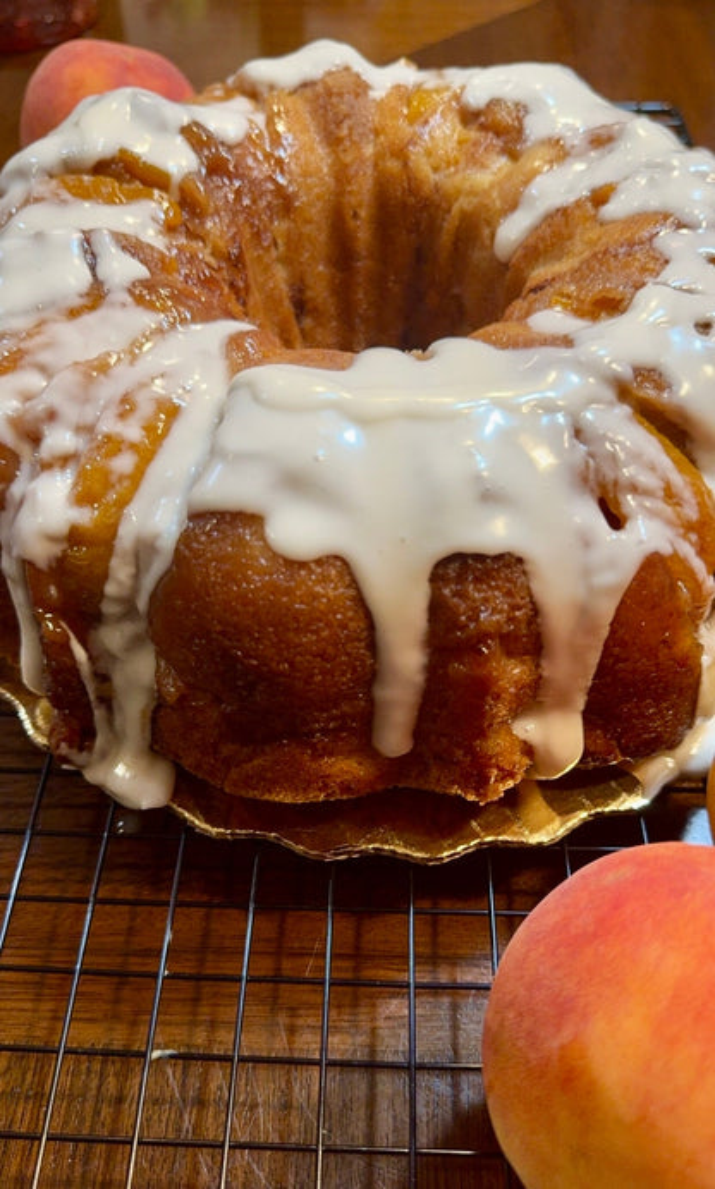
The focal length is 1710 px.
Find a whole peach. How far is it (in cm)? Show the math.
Location: (91, 79)
Opposite edges: (23, 98), (172, 62)
Size in pixels = √((172 - 23)² + (98 - 62)²) = 153 px
Real size ≈ 7.0 cm
Depth = focal length · real size / size in pixels = 1710 · 7.0 / 153 = 78.2 cm
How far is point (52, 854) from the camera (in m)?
0.596
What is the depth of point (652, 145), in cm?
65.4
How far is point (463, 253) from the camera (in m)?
0.693
